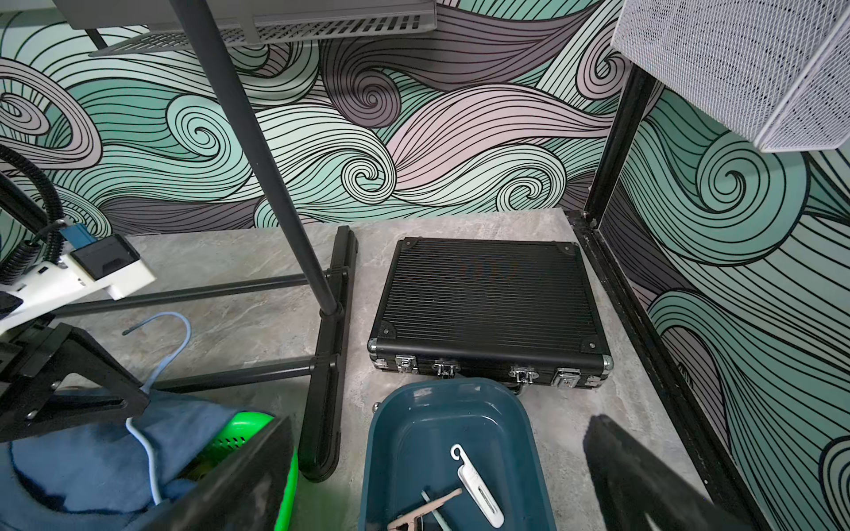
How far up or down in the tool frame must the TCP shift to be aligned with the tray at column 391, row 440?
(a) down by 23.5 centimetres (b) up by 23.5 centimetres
(a) down by 23.5 centimetres
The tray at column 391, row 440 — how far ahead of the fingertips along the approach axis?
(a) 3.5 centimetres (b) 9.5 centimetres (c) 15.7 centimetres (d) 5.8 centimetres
(c) 15.7 centimetres
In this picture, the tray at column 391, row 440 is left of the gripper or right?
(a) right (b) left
(b) left
